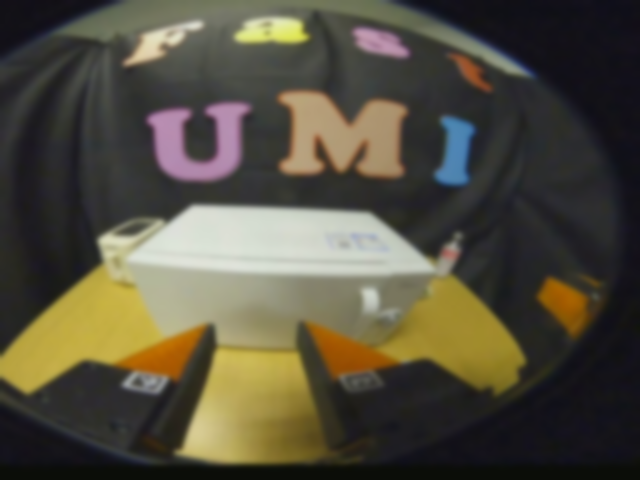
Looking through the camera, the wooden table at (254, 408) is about 270 mm away.
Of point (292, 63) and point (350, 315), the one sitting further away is point (292, 63).
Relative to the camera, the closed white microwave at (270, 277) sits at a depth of 270 mm.
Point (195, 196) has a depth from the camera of 608 mm.
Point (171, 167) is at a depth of 559 mm.
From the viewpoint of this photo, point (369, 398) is 74 mm away.
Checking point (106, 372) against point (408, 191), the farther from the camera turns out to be point (408, 191).
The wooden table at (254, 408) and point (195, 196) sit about 607 mm from each other.
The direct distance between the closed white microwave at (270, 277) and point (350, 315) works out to 138 mm.
